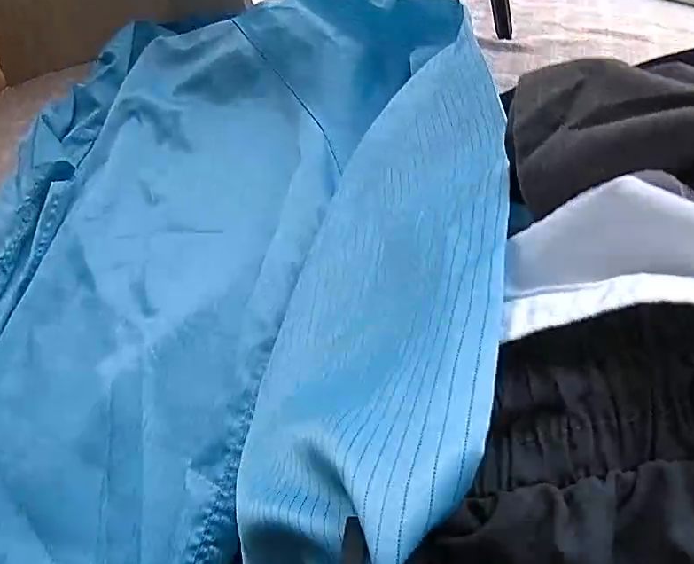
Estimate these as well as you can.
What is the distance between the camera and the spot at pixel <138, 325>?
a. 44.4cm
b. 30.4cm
b.

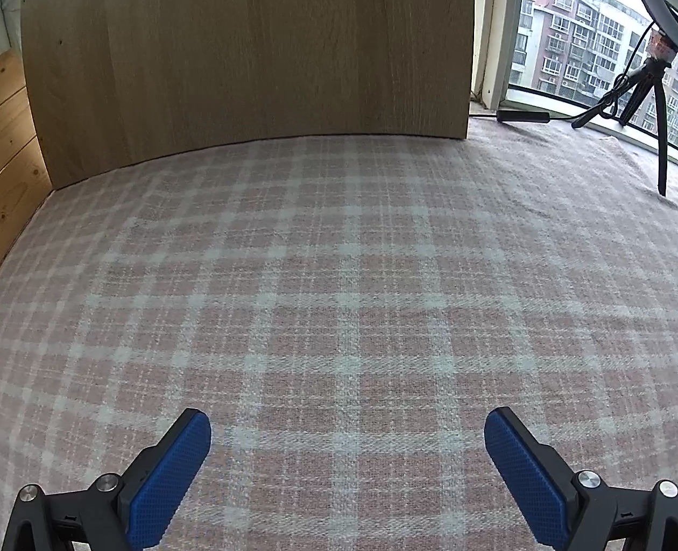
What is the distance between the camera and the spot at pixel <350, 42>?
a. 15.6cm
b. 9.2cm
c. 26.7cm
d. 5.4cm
c.

